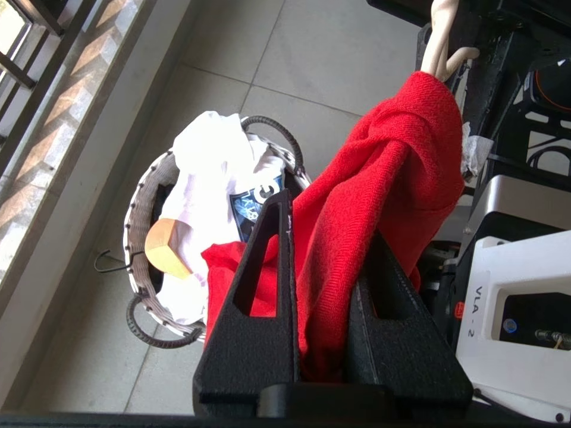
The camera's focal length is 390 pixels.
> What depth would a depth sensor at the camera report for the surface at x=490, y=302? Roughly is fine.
45 centimetres.
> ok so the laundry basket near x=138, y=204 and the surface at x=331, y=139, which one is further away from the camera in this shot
The surface at x=331, y=139.
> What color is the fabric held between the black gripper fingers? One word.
Red
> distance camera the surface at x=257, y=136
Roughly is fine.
71 centimetres.
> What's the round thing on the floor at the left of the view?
It's a woven basket with clothes in it.
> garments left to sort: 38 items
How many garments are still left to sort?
There are 38 items left to sort.
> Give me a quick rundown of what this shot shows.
A black gripper is over a red garment, with a woven basket of mostly white clothes on a gray tiled floor and some equipment on the right.
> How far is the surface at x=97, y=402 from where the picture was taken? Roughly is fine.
94 centimetres.
